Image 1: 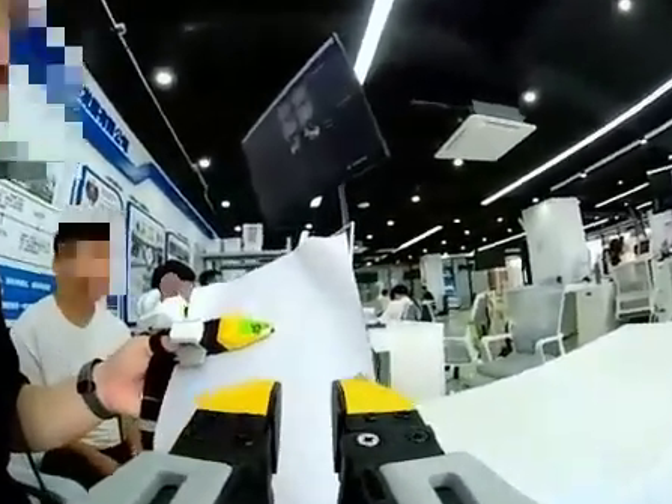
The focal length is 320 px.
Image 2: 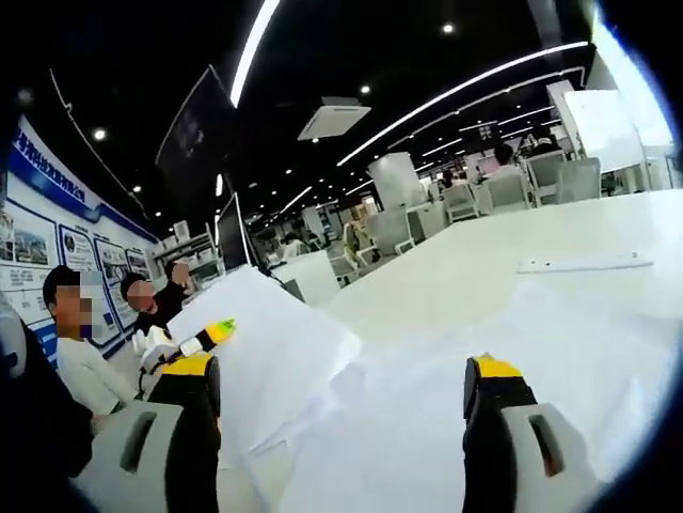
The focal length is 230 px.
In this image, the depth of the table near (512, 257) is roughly 1.2 feet.
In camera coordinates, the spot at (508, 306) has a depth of 0.8 feet.
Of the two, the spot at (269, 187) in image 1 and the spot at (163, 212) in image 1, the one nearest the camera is the spot at (269, 187) in image 1.
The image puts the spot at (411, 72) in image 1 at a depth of 8.0 feet.
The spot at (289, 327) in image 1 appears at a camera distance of 0.9 feet.
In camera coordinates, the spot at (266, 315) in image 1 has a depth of 1.0 feet.
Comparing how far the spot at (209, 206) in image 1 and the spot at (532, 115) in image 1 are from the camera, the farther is the spot at (209, 206) in image 1.
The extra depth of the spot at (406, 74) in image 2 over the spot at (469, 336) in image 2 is 7.1 feet.
